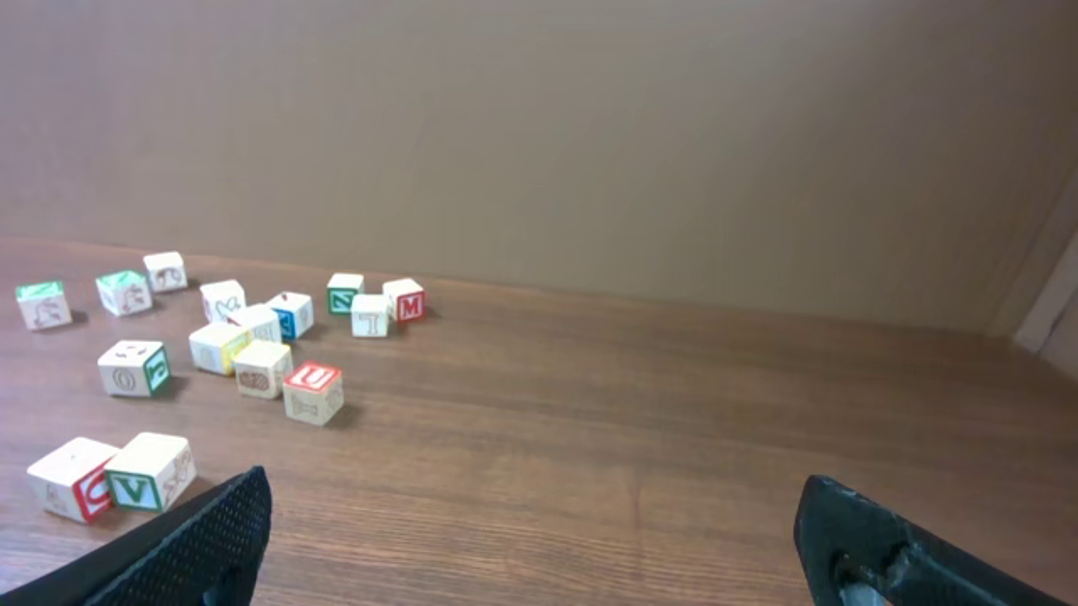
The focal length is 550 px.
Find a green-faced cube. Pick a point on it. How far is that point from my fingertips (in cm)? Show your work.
Where the fingertips would meet: at (532, 502), depth ≈ 9.5 cm
Green-faced cube: at (42, 303), depth ≈ 46.2 cm
Forward = object depth − fingertip depth = 46.2 − 9.5 = 36.7 cm
Right of the fingertips ≈ -41.9 cm
Down from the fingertips ≈ -3.3 cm
Distance = √(forward² + right² + down²) = √(36.7² + (-41.9)² + (-3.3)²) = 55.8 cm
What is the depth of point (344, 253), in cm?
63.6
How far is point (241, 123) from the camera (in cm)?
57.4
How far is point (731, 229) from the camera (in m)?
0.601
